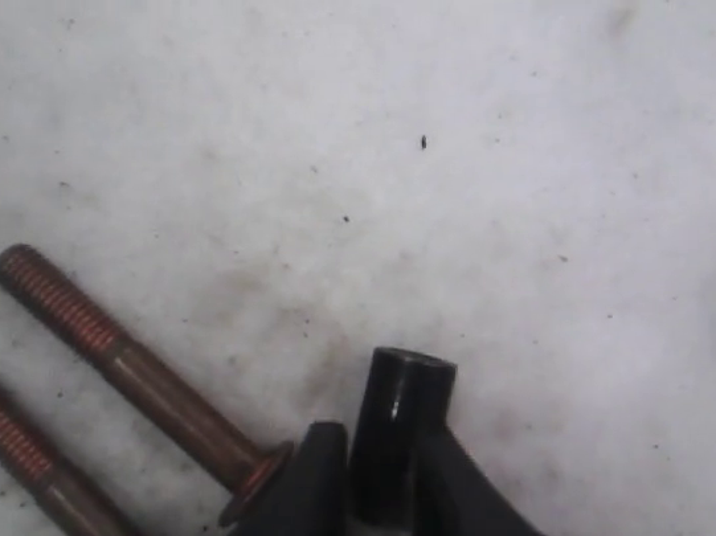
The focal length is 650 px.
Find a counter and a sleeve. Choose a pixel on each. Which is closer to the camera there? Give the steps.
Counter: pixel (592, 199), depth ≈ 14.7 cm
Sleeve: pixel (402, 412), depth ≈ 12.3 cm
Comparison: 12.3 < 14.7
Closer: sleeve
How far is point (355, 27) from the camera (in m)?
0.139
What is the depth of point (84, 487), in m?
0.124
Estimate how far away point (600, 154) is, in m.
0.147
